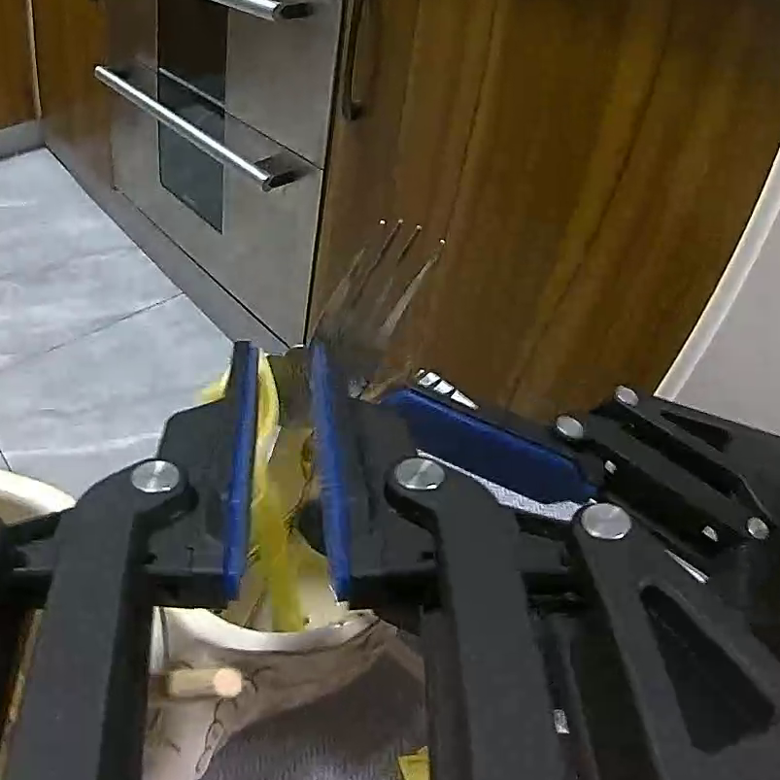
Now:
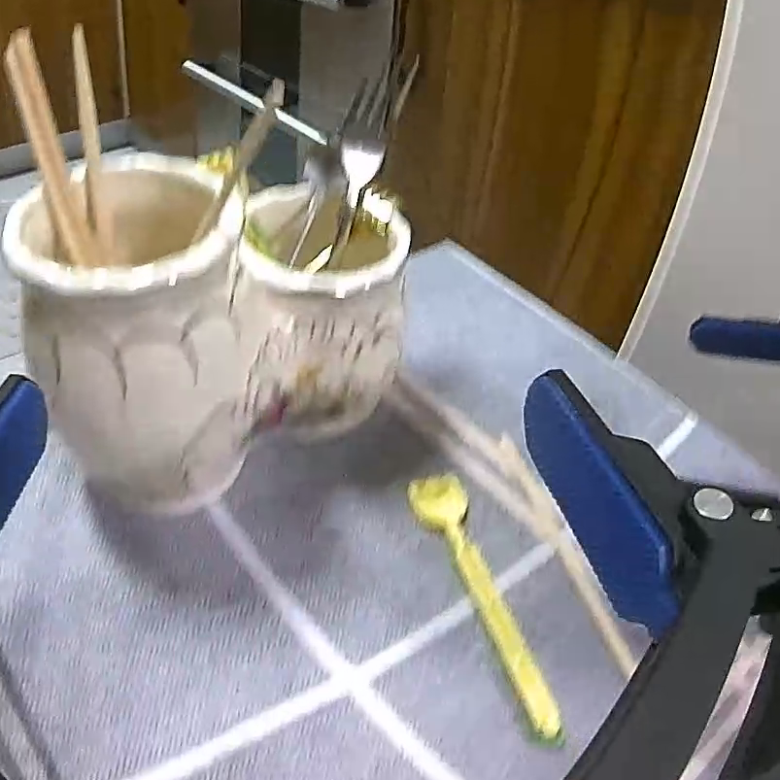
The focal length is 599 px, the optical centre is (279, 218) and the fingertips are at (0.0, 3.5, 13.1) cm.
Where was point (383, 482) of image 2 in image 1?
[370, 752]
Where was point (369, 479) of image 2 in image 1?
[354, 749]
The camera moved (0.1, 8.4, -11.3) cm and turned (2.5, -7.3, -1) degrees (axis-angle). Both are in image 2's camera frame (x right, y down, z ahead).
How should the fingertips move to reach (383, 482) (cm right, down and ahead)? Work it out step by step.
In image 1: (370, 752)
Lens distortion: too large to triangulate
Depth ~ 25.4 cm
Right of the camera ~ 4.8 cm
Down from the camera ~ 12.1 cm
From the fingertips = (right, down, depth) - fingertips = (4.8, 12.1, 25.4) - (0.0, 3.5, 13.1) = (4.8, 8.6, 12.3) cm
Would the fingertips close on that exact spot? no
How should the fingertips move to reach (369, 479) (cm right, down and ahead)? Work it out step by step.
In image 1: (354, 749)
Lens distortion: too large to triangulate
Depth ~ 25.6 cm
Right of the camera ~ 4.1 cm
Down from the camera ~ 12.0 cm
From the fingertips = (right, down, depth) - fingertips = (4.1, 12.0, 25.6) - (0.0, 3.5, 13.1) = (4.1, 8.5, 12.5) cm
Would the fingertips close on that exact spot? no
